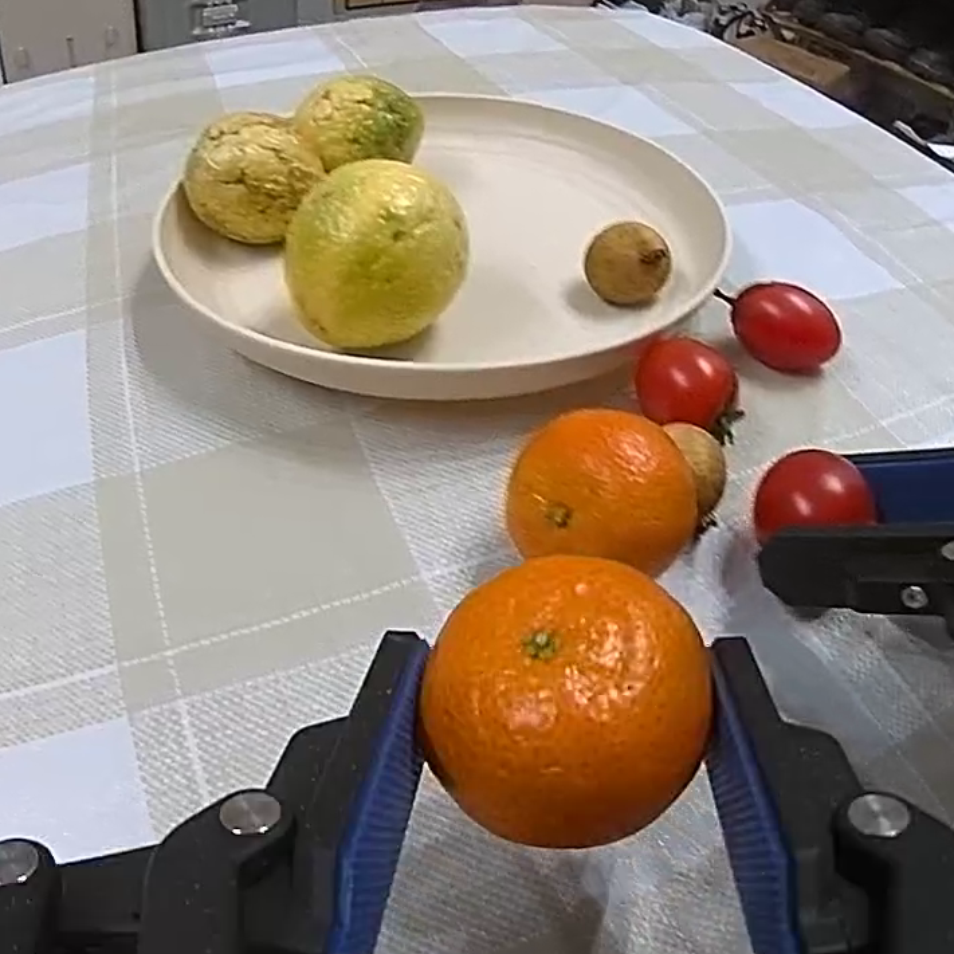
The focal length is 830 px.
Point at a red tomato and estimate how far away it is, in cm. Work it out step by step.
Location: (812, 487)
Edges: (754, 499), (864, 482)
Span in pixels = sqrt((864 - 754)^2 + (499 - 482)^2) = 111 px
Actual span ≈ 3.1 cm
Depth = focal length * actual span / span in pixels = 830 * 3.1 / 111 = 23.2 cm
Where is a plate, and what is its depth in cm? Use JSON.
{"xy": [536, 179], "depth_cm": 40.1}
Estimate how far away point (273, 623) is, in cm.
20.9
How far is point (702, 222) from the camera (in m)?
0.354
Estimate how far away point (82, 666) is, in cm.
18.9
